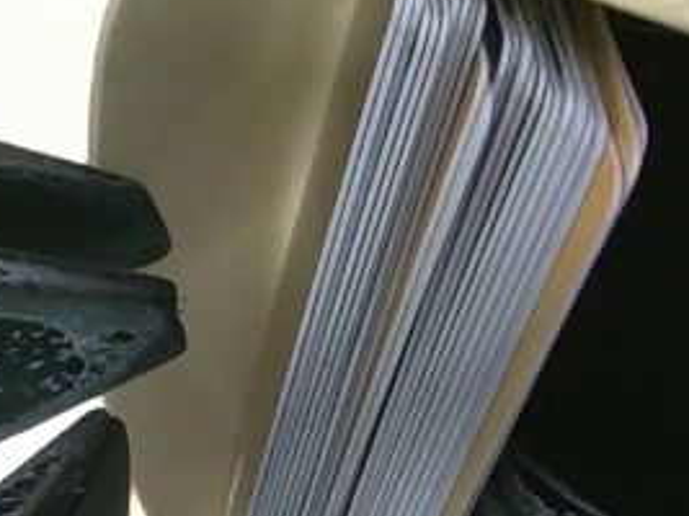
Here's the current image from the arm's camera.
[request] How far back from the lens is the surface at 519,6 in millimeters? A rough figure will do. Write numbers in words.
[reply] one hundred four millimetres
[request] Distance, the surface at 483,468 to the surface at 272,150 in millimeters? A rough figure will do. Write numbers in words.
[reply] sixty-nine millimetres
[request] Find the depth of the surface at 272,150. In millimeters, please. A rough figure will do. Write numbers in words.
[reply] one hundred sixty-four millimetres
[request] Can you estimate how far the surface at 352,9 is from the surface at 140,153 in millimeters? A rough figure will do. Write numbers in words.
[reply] thirty-six millimetres
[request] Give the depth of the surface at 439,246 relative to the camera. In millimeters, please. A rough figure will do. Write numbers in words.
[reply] one hundred eight millimetres
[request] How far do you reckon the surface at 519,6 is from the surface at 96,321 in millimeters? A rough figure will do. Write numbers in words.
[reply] sixty-two millimetres
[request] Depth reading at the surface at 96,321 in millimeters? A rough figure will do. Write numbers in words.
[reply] one hundred thirty-three millimetres
